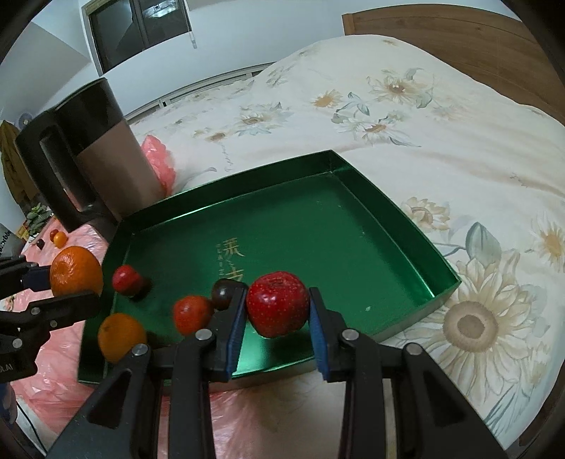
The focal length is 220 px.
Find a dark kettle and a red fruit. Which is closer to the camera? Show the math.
Dark kettle: at (95, 166), depth: about 18.8 cm
Red fruit: at (277, 304), depth: about 9.9 cm
Compare the depths: 9.9 < 18.8
Answer: red fruit
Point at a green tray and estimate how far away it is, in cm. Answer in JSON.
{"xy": [406, 226], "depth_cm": 15.7}
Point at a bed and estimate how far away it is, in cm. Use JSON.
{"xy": [406, 117], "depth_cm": 33.4}
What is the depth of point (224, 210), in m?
0.254
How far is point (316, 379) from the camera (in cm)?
11.7
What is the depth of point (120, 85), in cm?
119.1
